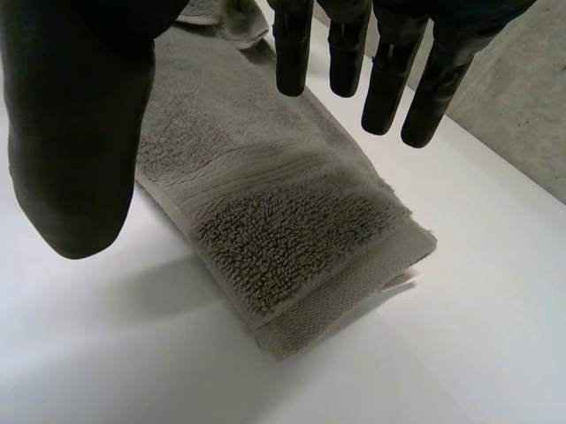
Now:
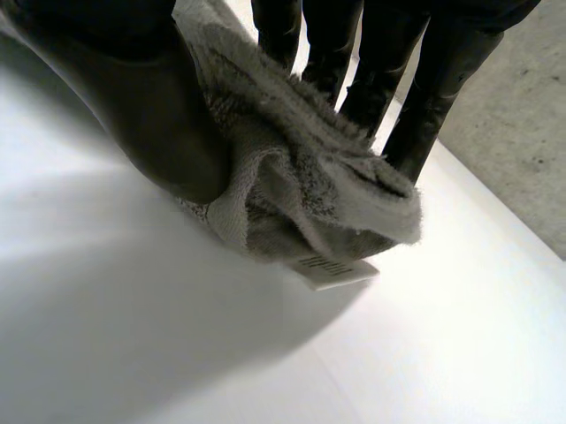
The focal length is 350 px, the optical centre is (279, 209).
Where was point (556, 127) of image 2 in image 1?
out of view
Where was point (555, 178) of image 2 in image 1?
out of view
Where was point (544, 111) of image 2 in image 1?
out of view
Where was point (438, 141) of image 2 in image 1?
[481, 143]
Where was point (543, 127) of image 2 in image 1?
out of view
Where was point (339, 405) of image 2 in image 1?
[416, 370]
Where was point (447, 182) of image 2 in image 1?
[493, 184]
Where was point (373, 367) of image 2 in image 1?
[438, 345]
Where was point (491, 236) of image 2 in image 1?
[540, 232]
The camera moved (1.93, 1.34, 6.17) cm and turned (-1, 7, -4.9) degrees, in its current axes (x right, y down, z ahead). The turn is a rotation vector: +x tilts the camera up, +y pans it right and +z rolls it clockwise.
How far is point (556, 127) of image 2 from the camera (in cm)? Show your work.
Same point in image 1: out of view, so can't triangulate
Estimated depth ≈ 49.7 cm
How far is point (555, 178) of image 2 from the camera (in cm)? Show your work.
Same point in image 1: out of view, so can't triangulate
Estimated depth ≈ 50.5 cm
